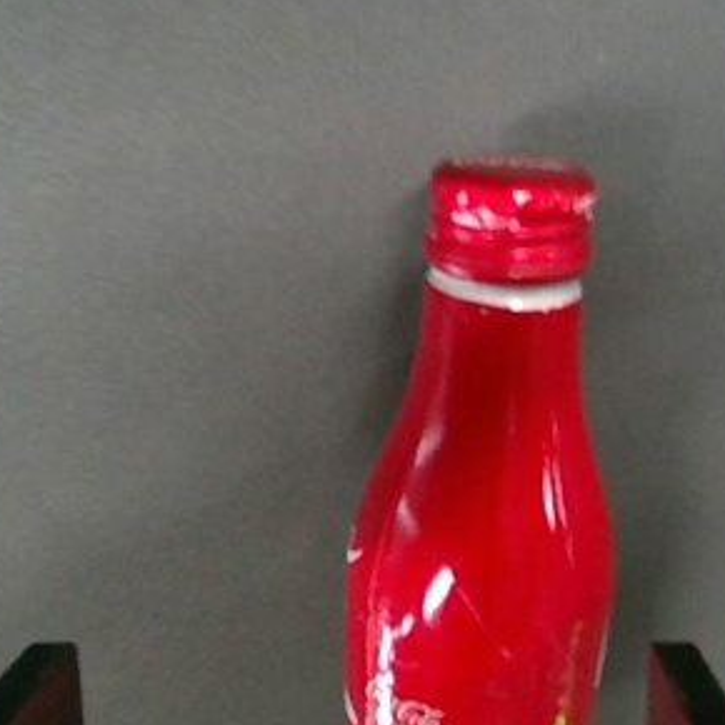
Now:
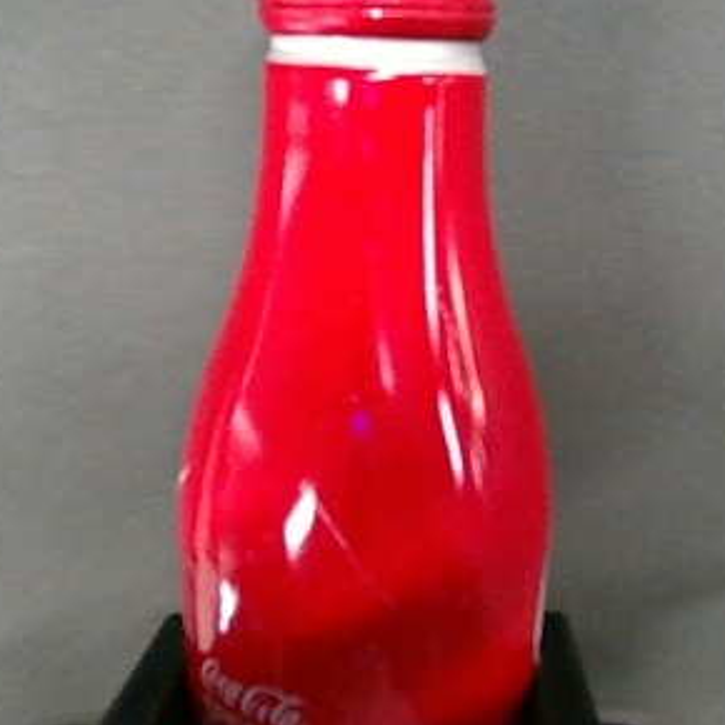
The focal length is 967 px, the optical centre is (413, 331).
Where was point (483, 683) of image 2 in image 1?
moved
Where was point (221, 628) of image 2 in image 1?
moved
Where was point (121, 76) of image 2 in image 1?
[187, 274]
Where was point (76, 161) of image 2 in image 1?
[154, 339]
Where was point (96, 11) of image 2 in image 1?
[165, 226]
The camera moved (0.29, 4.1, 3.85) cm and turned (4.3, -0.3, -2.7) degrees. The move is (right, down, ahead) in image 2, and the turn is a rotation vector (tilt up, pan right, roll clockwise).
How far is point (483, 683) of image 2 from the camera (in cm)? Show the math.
In image 1: it moved, so can't triangulate
Estimated depth ≈ 12.0 cm
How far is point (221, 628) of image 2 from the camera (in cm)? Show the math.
In image 1: it moved, so can't triangulate
Estimated depth ≈ 11.8 cm
